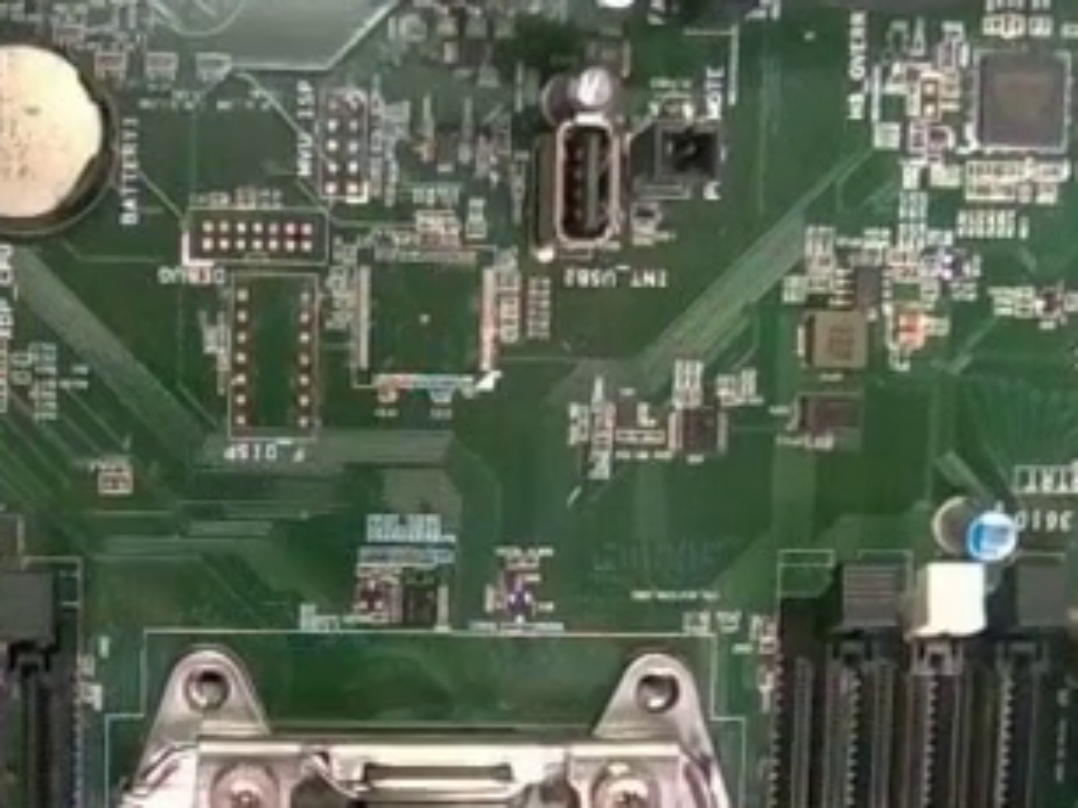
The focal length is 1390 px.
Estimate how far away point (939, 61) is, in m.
0.173
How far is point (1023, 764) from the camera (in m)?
0.174
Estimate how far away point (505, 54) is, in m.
0.170
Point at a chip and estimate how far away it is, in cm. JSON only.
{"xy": [1023, 89], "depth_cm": 17.3}
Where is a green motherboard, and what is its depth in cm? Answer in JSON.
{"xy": [418, 313], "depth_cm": 17.2}
